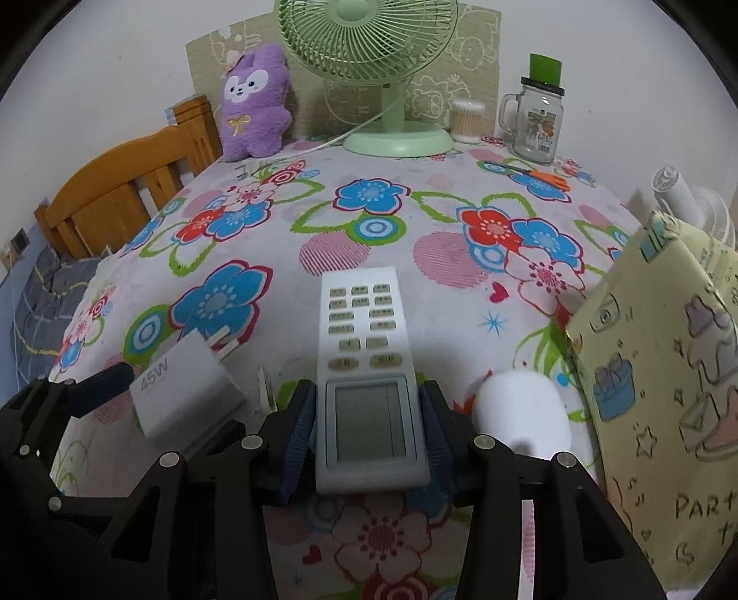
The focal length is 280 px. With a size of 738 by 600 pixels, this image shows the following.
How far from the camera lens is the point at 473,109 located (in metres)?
0.345

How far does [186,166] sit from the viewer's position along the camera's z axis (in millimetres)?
487

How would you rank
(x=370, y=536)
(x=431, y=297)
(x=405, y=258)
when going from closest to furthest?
(x=370, y=536) → (x=431, y=297) → (x=405, y=258)

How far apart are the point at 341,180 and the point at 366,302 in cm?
21.7

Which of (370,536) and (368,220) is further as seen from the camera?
(368,220)

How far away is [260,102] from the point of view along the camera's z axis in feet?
1.101

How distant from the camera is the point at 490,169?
31.0 centimetres

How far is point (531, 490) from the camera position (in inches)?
2.37

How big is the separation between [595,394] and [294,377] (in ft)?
0.522

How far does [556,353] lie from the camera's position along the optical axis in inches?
5.53

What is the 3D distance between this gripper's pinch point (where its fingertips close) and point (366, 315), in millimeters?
37

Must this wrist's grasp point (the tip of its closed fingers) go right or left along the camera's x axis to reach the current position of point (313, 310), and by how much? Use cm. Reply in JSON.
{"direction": "left", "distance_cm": 3.4}

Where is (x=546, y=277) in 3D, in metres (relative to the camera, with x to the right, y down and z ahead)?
(0.133, -0.029, 0.179)

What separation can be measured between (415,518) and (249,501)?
0.250 feet

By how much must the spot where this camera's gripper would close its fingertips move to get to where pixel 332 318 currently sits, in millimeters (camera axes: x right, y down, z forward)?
(-17, -36, 6)

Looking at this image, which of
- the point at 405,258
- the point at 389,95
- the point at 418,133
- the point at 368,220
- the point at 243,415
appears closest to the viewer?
the point at 243,415

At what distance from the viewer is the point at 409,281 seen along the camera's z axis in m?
0.184

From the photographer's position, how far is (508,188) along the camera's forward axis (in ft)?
0.897

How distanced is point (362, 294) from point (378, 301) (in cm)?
1.0

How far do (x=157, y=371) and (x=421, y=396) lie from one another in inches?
5.23

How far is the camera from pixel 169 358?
12.4 cm

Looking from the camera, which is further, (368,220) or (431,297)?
(368,220)

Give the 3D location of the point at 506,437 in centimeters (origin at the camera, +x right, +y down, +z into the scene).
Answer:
(5.8, 5.0, 10.0)

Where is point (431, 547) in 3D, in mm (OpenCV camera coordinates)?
(27, 96, 87)

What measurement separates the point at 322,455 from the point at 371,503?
3.5 centimetres

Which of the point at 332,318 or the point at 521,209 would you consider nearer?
the point at 332,318

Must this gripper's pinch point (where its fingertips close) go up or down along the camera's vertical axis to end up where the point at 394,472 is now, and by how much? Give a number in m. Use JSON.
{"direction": "down", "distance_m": 0.017}
